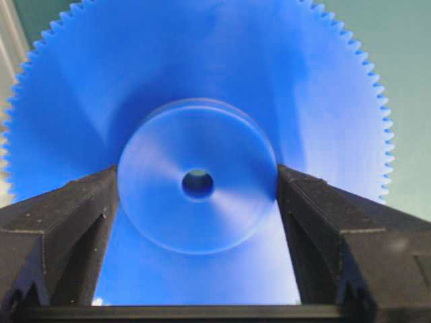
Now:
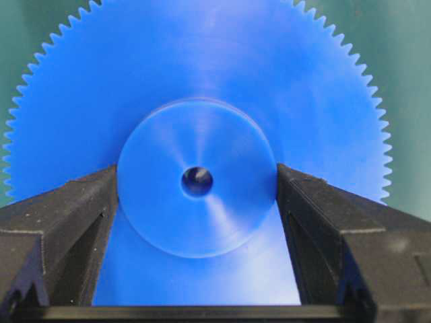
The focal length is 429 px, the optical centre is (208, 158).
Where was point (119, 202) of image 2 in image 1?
moved
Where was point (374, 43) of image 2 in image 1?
out of view
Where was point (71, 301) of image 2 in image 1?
on the gripper
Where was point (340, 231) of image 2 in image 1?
on the gripper
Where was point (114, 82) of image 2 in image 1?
out of view
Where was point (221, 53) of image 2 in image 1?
out of view
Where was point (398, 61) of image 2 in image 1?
out of view
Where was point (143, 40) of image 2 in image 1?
out of view
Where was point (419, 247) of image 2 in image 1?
on the gripper
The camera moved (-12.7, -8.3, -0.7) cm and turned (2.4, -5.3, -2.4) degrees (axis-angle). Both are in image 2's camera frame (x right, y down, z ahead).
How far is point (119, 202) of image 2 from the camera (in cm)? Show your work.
Same point in image 1: it moved, so can't triangulate
Depth ~ 16.6 cm
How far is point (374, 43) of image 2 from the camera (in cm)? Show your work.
Same point in image 1: out of view, so can't triangulate
Depth ~ 21.1 cm
